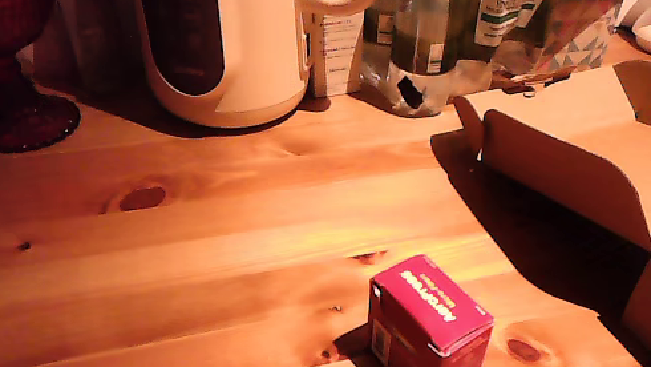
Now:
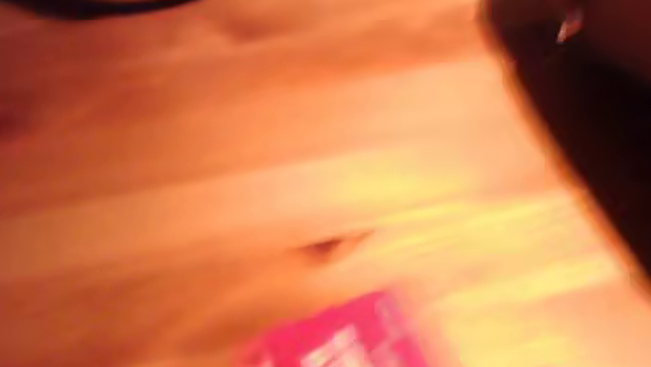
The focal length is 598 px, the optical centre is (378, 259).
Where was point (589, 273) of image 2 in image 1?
[497, 269]
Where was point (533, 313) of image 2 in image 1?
[472, 285]
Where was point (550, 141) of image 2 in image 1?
[475, 210]
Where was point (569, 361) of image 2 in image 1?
[490, 304]
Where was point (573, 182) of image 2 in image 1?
[487, 230]
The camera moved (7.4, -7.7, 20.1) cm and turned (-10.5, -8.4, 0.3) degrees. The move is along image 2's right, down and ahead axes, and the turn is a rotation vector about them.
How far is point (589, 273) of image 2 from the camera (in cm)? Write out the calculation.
Same point in image 1: (497, 269)
Lens distortion: small
Without the rotation = (497, 269) rotated by (10.5, 8.4, -0.3) degrees = (594, 155)
Parallax in y = 155 − 273 = -118 px
Pixels from centre = 155 − 259 = -104 px
Depth = (focal length × move down − pixels from centre × move ahead) ÷ parallax = (598 × (-7.7) − (-104) × 20.1) ÷ (-118) = (-4604.6 − (-2090.4)) ÷ (-118) = -2514.2 ÷ (-118) = 21.3 cm
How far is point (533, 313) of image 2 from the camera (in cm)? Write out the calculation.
Same point in image 1: (472, 285)
Lens distortion: small
Without the rotation = (472, 285) rotated by (10.5, 8.4, -0.3) degrees = (566, 173)
Parallax in y = 173 − 313 = -140 px
Pixels from centre = 173 − 259 = -86 px
Depth = (focal length × move down − pixels from centre × move ahead) ÷ parallax = (598 × (-7.7) − (-86) × 20.1) ÷ (-140) = (-4604.6 − (-1728.6)) ÷ (-140) = -2876 ÷ (-140) = 20.5 cm
